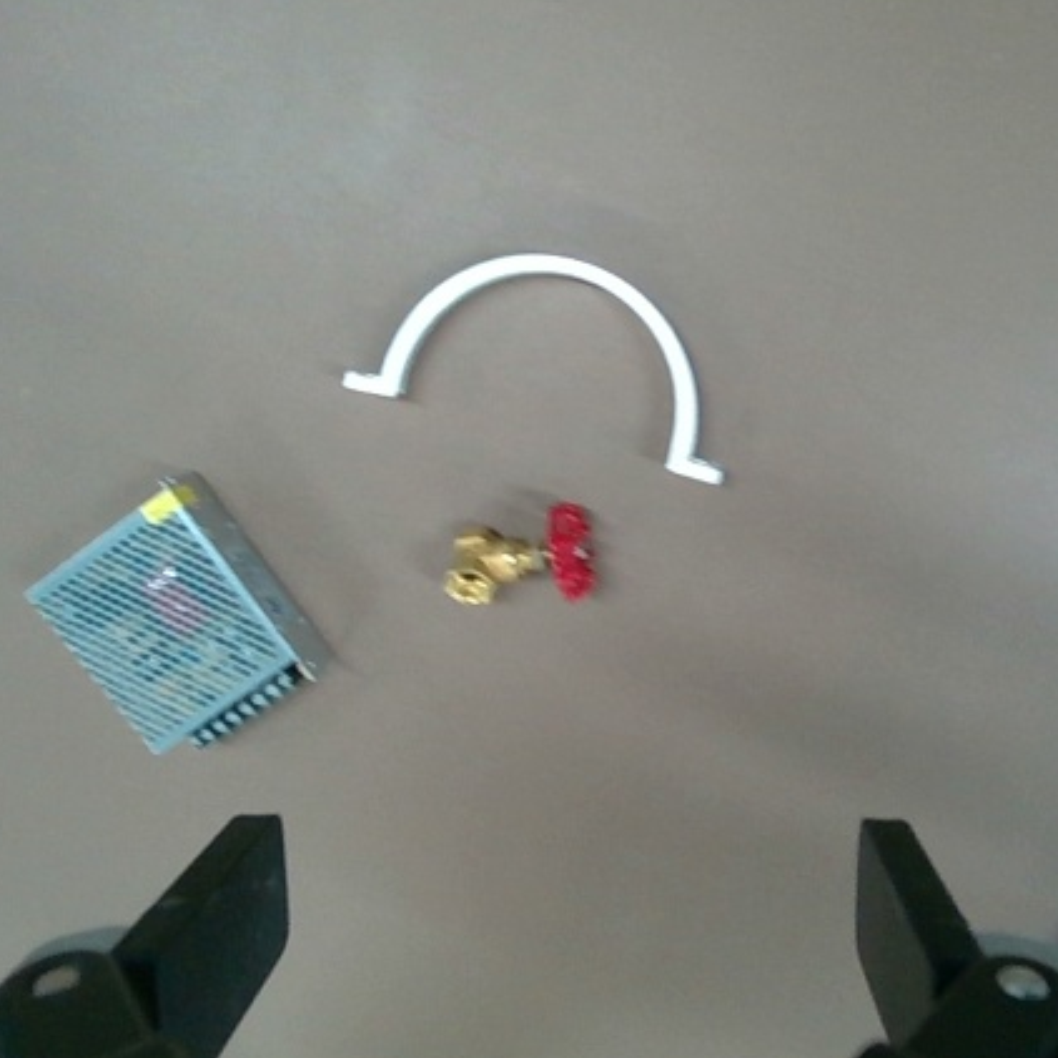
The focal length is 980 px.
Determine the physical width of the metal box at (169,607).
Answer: I'd put it at 10.8cm.
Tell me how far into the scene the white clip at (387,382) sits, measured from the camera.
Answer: Approximately 50.0cm.
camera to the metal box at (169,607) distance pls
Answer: Its depth is about 50.8cm.
